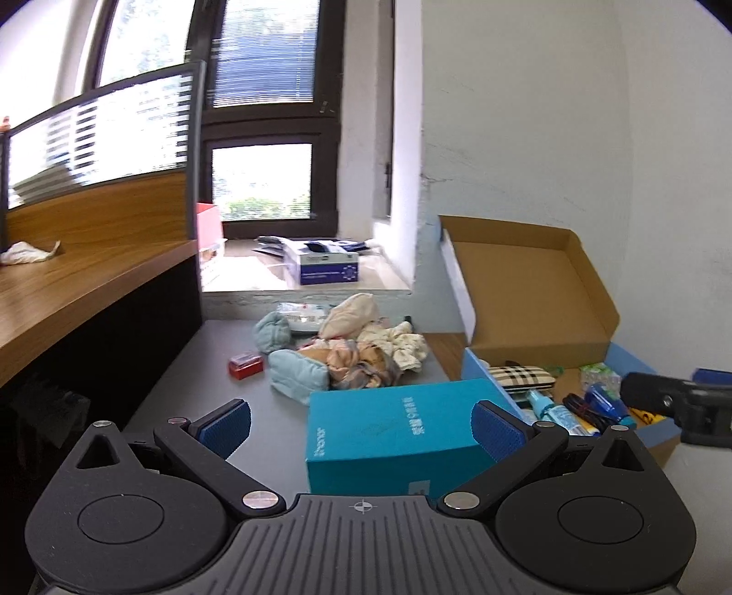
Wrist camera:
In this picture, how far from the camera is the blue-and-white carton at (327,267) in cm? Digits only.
69.3

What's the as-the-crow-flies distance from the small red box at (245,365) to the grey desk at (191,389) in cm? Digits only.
8.2

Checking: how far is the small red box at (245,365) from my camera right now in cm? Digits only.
44.2

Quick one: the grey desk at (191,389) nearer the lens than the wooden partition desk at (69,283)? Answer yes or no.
No.

